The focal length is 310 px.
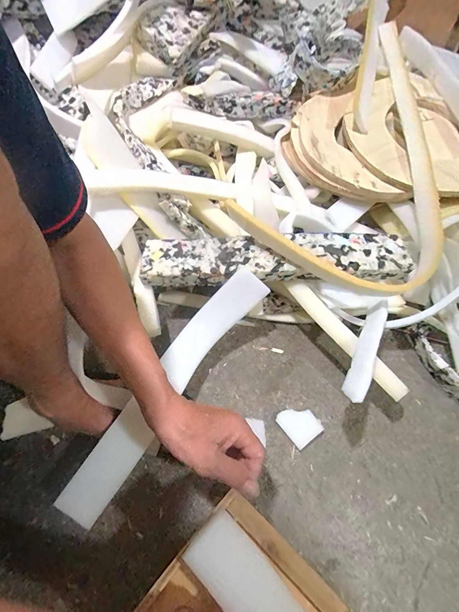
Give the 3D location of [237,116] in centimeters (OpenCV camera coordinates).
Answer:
(1.5, -38.6, 62.4)

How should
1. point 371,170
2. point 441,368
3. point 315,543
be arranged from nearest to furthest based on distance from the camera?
point 315,543 < point 441,368 < point 371,170

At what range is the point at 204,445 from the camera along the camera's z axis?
11.76 inches

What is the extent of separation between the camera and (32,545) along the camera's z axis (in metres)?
0.399

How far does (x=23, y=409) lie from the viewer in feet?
1.593

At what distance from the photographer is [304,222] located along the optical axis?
0.564m

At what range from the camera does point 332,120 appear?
0.608 meters

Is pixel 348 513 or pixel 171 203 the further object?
pixel 171 203

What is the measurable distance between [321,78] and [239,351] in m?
0.545

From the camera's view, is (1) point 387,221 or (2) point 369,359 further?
(1) point 387,221

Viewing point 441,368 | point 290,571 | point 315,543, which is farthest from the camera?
point 441,368

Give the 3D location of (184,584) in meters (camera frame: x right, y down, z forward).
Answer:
(-0.047, 0.287, 0.316)

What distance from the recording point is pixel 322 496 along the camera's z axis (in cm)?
42.1

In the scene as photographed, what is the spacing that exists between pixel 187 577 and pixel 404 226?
0.600 meters

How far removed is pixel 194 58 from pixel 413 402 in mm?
790

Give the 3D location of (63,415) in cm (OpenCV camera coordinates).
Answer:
(-20.9, 13.8, 38.7)

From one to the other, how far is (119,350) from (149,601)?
0.236m

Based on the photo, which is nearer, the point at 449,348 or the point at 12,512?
the point at 12,512

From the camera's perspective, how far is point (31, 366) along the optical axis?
274 millimetres

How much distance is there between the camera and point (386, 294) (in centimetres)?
44.5

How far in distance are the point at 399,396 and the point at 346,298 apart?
16.8 cm

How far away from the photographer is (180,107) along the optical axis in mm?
660

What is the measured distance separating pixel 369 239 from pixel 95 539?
23.26 inches
